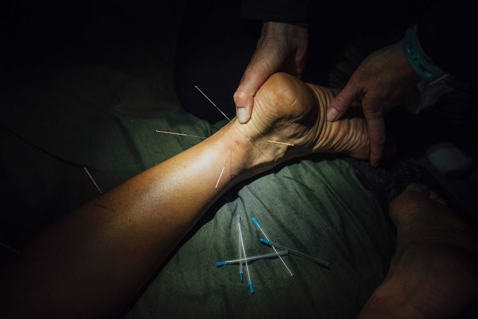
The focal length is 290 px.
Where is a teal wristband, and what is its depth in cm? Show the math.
Pixel: (420, 59)
Edges: (405, 34), (435, 81)
Apparent span = sqrt((435 - 405)^2 + (81 - 34)^2) = 56 px
True span ≈ 6.8 cm
Depth = focal length * true span / apparent span = 290 * 6.8 / 56 = 35.2 cm
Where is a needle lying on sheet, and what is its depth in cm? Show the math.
Pixel: (244, 255)
Edges: (238, 215), (252, 293)
Apparent span = sqrt((252 - 238)^2 + (293 - 215)^2) = 79 px
True span ≈ 8.3 cm
Depth = focal length * true span / apparent span = 290 * 8.3 / 79 = 30.5 cm
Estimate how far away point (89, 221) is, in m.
0.291
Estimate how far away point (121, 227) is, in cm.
29.5
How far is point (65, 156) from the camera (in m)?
0.368
